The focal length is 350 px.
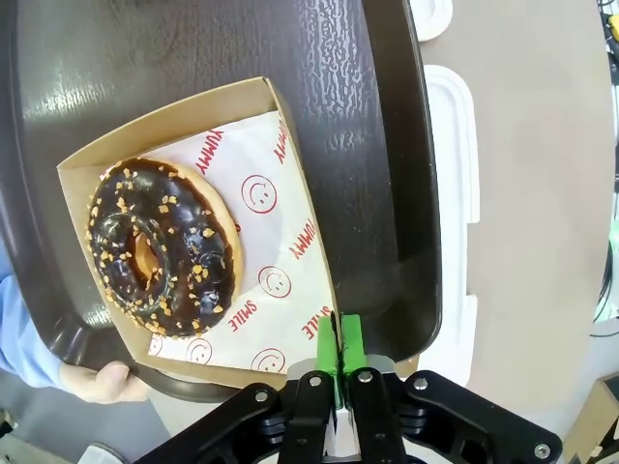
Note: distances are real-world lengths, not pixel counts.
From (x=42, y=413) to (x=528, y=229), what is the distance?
11.226 ft

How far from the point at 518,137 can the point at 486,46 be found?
4.55 inches

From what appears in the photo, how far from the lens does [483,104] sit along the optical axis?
35.2 cm

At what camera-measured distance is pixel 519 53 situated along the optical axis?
1.066 feet

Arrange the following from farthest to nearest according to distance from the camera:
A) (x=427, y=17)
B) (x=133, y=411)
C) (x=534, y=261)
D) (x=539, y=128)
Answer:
(x=133, y=411) > (x=534, y=261) > (x=539, y=128) > (x=427, y=17)

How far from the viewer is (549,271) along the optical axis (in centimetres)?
41.0

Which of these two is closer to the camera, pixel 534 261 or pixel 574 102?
pixel 574 102

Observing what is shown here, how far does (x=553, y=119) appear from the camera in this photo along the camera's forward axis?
0.346 meters

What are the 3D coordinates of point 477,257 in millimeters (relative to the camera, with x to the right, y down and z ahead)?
(216, 27, 413)

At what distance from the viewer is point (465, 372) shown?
44.5 cm

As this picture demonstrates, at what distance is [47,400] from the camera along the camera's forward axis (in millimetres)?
1991

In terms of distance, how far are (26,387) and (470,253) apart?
320.9 cm

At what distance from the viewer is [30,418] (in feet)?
7.087

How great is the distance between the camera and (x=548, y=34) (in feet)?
1.014

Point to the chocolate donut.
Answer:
[160,246]

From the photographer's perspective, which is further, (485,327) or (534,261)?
(485,327)

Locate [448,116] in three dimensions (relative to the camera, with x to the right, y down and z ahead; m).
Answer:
(0.154, -0.133, 0.351)

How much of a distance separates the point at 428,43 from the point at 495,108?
0.109 meters
